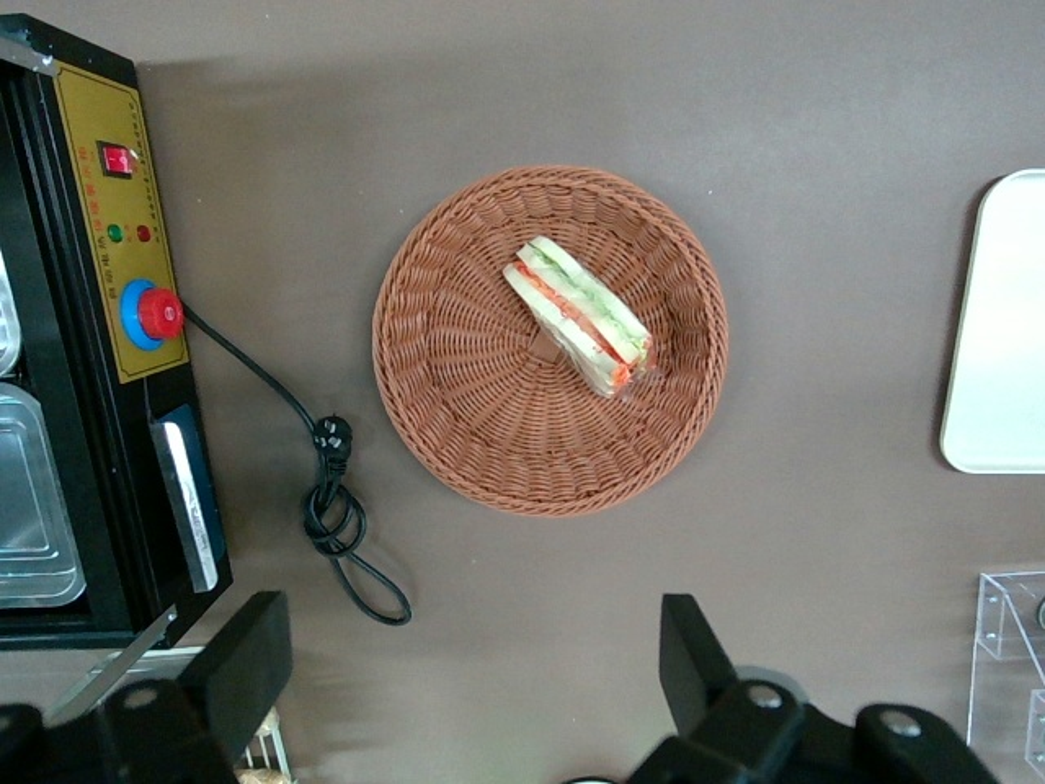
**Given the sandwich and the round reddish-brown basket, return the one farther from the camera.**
the round reddish-brown basket

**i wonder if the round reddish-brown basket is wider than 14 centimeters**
yes

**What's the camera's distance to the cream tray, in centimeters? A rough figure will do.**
55 centimeters

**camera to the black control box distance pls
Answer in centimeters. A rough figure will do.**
48 centimeters

